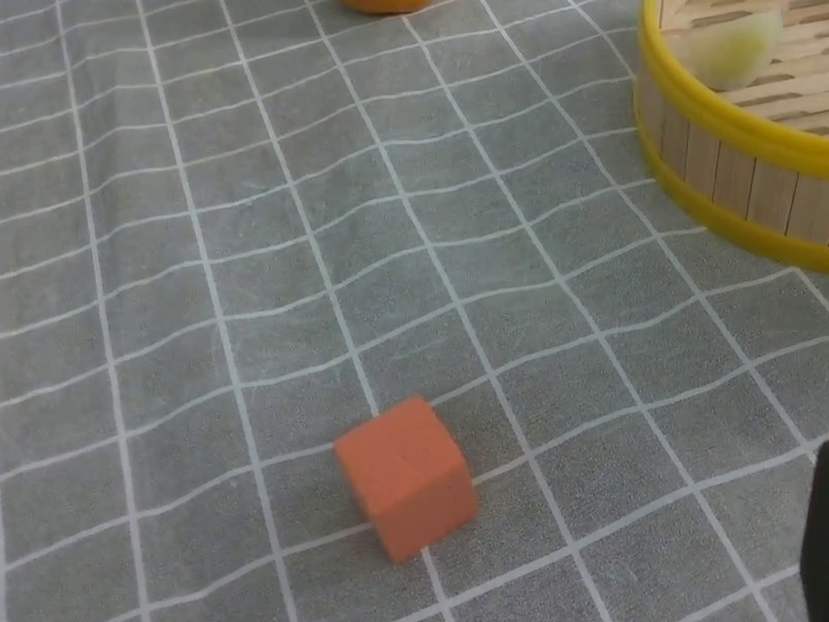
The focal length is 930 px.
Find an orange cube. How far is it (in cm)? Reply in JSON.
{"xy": [399, 452], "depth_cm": 31.7}
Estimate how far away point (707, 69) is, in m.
0.447
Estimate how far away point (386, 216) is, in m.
0.449
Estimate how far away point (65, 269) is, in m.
0.442
